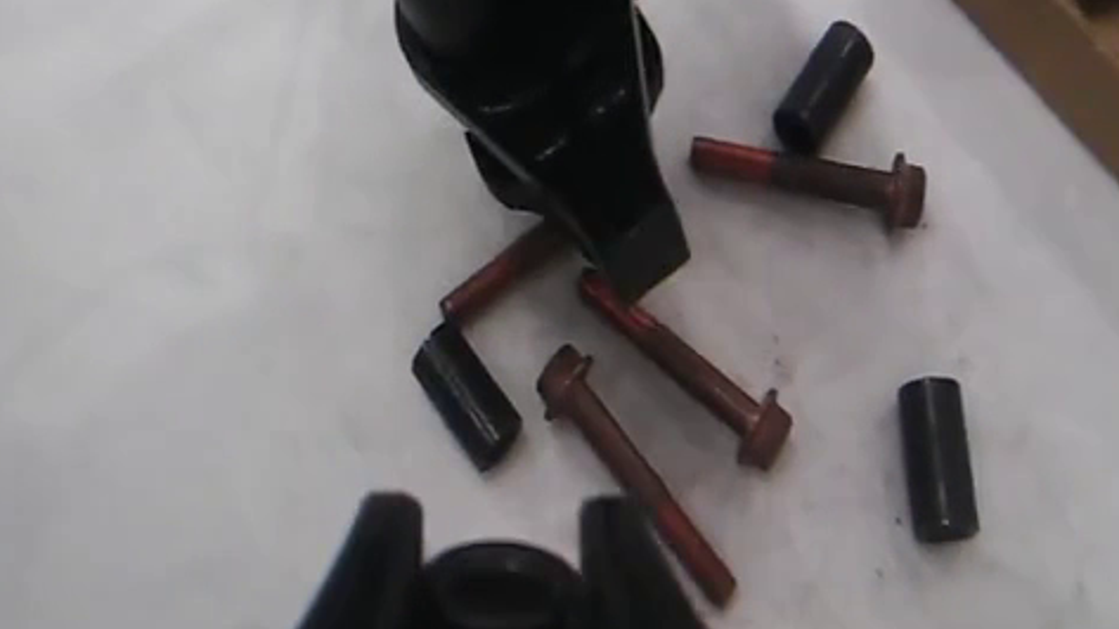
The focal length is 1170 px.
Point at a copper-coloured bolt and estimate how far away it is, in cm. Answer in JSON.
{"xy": [897, 195], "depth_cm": 31.1}
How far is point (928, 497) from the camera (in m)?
0.282
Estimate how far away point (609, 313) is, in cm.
31.6
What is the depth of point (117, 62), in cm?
37.1
